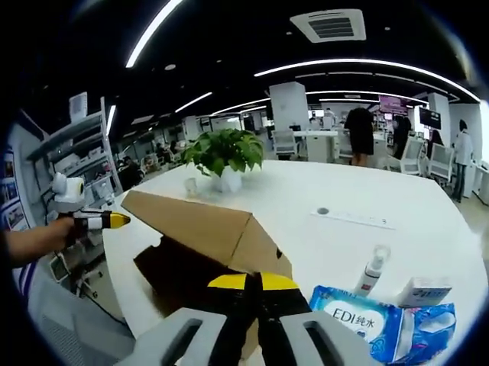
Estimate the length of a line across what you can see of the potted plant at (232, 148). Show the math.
Physical size ≈ 28.6 cm
Edges: (206, 175), (249, 132)
Apparent size = sqrt((249 - 206)^2 + (175 - 132)^2) = 61 px
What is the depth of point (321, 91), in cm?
494.4
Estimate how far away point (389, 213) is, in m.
0.39
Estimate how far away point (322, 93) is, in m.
5.09
